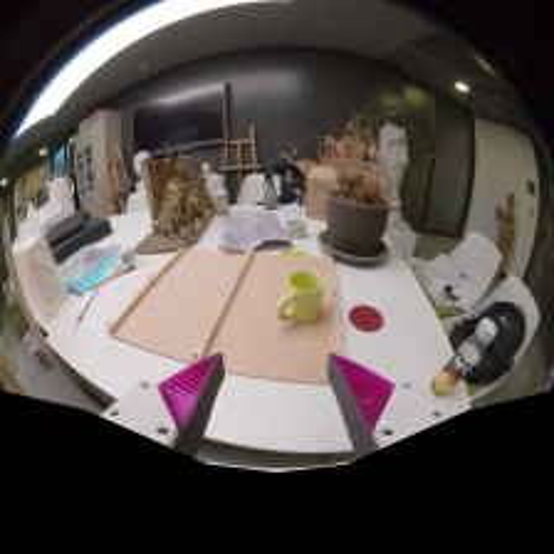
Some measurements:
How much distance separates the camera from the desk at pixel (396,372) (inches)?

Roughly 14.2in.

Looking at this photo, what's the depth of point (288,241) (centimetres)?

Roughly 84.9cm.

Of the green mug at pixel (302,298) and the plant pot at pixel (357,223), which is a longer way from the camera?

The plant pot.

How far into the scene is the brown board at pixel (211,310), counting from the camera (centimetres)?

Roughly 51.9cm.

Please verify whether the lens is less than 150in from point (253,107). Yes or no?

Yes.

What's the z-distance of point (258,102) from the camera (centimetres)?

Roughly 199.8cm.

